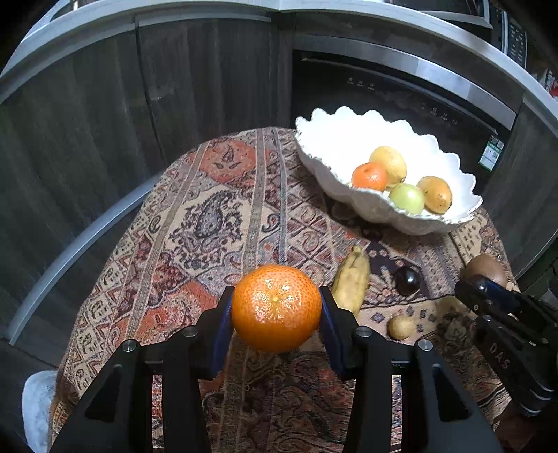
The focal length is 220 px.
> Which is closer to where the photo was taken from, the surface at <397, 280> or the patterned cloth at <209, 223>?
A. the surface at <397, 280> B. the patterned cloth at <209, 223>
A
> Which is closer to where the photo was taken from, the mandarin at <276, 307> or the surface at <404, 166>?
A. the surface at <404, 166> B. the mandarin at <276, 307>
B
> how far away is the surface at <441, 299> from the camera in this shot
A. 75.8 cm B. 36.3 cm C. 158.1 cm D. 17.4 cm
D
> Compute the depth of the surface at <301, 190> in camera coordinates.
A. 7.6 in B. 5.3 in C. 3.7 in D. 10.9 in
D
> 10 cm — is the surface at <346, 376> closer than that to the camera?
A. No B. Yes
B
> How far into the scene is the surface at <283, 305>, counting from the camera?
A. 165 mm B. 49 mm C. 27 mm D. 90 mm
D
